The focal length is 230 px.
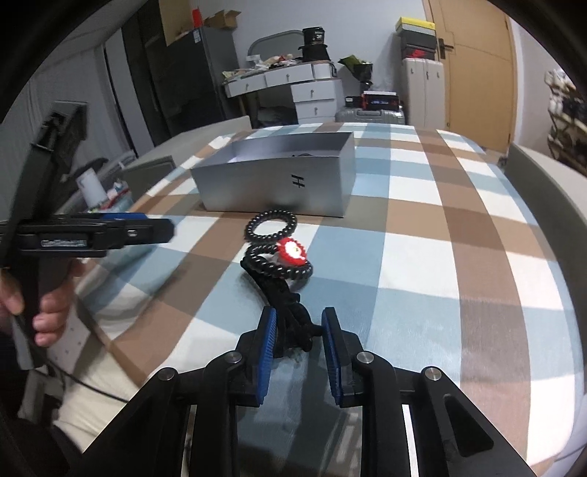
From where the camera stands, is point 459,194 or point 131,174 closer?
point 459,194

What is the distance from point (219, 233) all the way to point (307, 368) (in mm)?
174

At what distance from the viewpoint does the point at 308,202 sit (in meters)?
0.22

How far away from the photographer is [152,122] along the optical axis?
1.98 m

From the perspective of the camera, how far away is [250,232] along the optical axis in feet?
0.70

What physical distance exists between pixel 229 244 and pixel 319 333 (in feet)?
0.46

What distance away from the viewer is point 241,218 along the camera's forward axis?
25.1cm

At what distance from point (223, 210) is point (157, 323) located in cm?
16.0

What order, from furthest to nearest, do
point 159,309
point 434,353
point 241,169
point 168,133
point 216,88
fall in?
1. point 168,133
2. point 216,88
3. point 241,169
4. point 159,309
5. point 434,353

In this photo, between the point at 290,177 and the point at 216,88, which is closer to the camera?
the point at 290,177

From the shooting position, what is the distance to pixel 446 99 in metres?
1.34

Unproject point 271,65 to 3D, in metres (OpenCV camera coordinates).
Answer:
(-0.237, -1.562, 1.363)

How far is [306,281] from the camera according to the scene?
16.9cm

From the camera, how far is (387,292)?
149 millimetres

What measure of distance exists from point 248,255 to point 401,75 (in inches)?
85.98

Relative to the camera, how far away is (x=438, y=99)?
1063mm

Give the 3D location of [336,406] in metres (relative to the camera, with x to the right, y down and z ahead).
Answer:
(0.019, 0.081, 0.101)

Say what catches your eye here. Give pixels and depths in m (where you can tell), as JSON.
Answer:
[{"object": "red-charmed black coil tie", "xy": [283, 262]}, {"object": "silver rectangular box", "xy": [279, 184], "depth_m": 0.215}]
